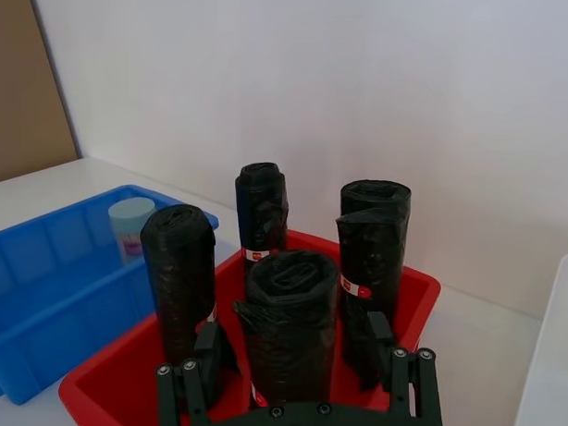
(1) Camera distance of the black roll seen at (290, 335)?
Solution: 16.1cm
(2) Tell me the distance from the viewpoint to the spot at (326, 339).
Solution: 17.4cm
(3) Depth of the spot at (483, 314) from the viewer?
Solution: 37.5cm
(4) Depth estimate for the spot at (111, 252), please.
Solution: 46.4cm
